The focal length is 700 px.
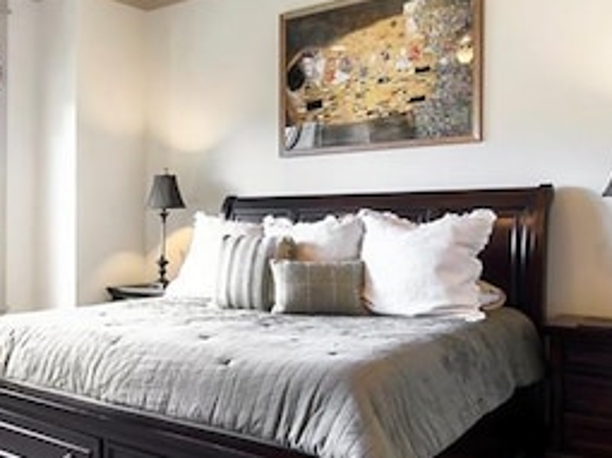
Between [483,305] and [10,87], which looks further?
[10,87]

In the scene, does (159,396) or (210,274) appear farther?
(210,274)

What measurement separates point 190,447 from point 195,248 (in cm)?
193

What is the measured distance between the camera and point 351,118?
444cm

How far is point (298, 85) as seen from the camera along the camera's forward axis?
15.2 ft

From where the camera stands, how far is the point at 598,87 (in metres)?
3.83

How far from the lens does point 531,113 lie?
398cm

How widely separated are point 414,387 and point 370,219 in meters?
1.46

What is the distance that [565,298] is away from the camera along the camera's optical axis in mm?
3877

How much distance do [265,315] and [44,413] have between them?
1.11 meters

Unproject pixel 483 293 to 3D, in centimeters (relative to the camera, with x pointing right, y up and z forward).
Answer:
(80, -31, 359)

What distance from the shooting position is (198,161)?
5051 millimetres

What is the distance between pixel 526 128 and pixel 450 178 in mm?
459

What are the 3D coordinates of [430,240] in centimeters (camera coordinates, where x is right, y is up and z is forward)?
(54, -6, 346)

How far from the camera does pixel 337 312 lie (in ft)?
10.8

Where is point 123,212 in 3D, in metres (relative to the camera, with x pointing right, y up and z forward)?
(-1.37, 0.13, 5.06)

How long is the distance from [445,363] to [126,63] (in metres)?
3.50

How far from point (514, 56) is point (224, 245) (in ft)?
6.04

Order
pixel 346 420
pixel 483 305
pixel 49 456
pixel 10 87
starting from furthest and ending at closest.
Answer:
pixel 10 87 → pixel 483 305 → pixel 49 456 → pixel 346 420

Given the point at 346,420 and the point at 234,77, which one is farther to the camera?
the point at 234,77

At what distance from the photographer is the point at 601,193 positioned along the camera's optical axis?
382cm

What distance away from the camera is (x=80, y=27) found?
4.68 metres

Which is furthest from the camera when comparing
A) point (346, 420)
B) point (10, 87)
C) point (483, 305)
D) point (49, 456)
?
point (10, 87)
